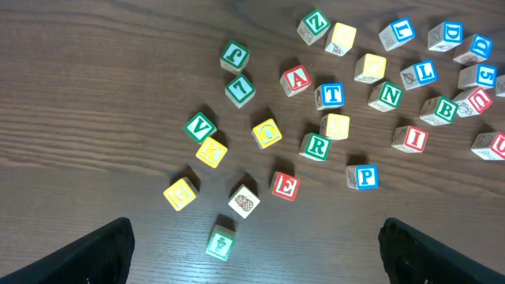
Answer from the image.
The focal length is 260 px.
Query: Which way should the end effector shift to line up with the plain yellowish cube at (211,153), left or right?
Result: Pretty sure it's left.
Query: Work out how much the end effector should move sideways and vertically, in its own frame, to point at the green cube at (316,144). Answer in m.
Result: Shift 0.082 m right and 0.079 m down.
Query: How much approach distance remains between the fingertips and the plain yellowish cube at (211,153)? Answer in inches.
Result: The plain yellowish cube at (211,153): 8.4 in.
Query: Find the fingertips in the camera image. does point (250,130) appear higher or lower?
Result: In the camera image, point (250,130) appears higher than the fingertips.
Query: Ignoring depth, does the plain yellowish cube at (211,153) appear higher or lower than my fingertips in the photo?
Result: In the photo, the plain yellowish cube at (211,153) appears higher than the fingertips.
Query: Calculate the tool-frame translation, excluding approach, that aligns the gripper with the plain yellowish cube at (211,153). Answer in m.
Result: You'd move 0.054 m left and 0.083 m down.
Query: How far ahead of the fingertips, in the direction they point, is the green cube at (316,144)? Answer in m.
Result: About 0.230 m.
